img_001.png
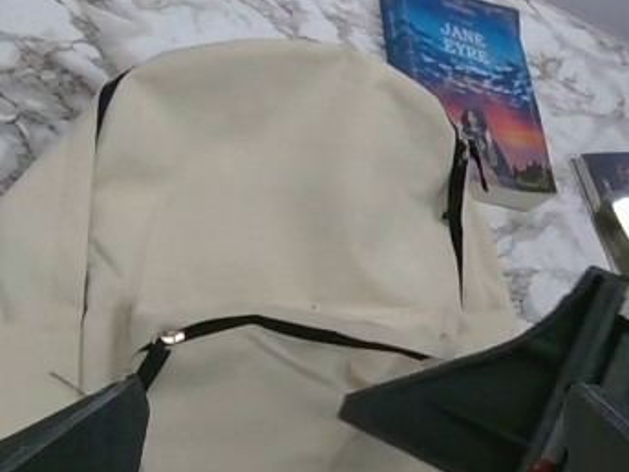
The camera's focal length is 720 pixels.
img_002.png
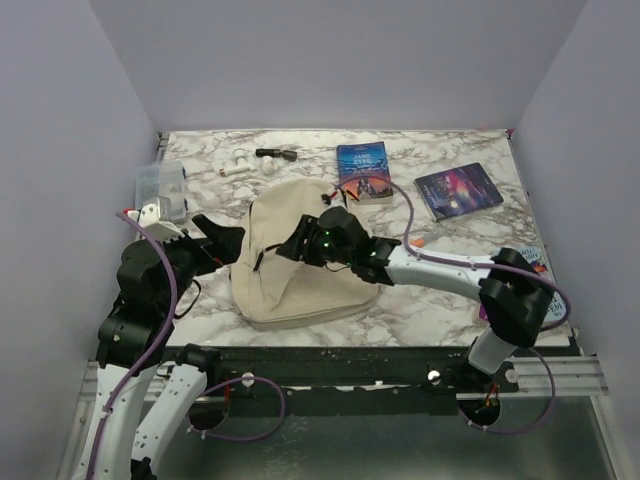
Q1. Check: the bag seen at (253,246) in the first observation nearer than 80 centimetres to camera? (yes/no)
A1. yes

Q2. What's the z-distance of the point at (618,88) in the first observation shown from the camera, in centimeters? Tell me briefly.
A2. Maybe 84.3 centimetres.

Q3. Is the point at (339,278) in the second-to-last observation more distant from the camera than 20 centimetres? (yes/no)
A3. yes

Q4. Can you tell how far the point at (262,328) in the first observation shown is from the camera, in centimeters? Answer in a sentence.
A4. I'd say 40.8 centimetres.

